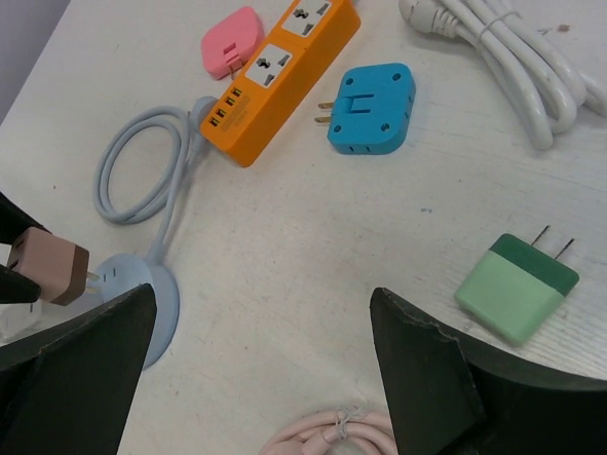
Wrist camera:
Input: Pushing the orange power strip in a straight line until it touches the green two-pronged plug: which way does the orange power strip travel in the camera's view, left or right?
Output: right
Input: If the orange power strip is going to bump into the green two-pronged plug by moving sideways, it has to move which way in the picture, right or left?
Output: right
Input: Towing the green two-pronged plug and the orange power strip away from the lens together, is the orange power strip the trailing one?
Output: no
